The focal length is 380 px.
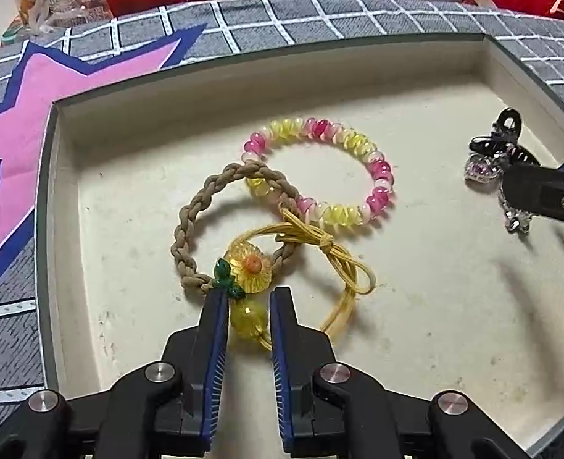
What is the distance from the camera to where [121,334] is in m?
0.133

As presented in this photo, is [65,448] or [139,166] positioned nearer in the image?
[65,448]

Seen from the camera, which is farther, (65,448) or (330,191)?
(330,191)

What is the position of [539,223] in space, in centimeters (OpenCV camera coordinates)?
(13.9, 0.0, 17.2)

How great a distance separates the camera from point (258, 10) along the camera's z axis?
280 mm

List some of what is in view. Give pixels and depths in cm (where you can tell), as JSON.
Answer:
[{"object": "yellow cord hair tie", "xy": [311, 251]}, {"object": "cream tray", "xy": [47, 224], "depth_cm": 12.5}, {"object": "brown braided ring", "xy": [187, 224]}]

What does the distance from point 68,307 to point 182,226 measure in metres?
0.057

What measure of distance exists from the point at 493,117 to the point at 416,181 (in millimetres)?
98

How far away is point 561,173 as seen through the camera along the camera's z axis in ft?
0.370

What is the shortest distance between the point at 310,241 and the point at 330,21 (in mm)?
224

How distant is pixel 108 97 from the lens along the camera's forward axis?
0.539ft

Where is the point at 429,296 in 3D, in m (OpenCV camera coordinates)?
(0.061, 0.028, 0.148)

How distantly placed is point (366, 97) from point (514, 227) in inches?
4.45

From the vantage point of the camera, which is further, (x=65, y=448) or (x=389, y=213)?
(x=389, y=213)

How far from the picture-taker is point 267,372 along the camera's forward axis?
0.425 ft

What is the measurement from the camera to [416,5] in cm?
30.9

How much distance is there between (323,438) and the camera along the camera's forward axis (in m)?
0.068

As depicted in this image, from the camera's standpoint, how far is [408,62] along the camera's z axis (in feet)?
0.708
